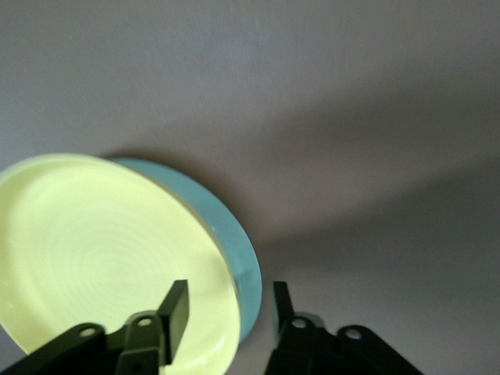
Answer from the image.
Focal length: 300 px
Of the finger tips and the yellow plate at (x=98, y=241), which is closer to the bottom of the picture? the finger tips
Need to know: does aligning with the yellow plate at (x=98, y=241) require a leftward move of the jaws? yes
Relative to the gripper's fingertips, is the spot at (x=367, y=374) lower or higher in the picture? lower
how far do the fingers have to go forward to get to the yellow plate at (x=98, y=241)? around 47 millimeters
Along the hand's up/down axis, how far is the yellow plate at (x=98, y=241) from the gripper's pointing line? 18 millimeters up
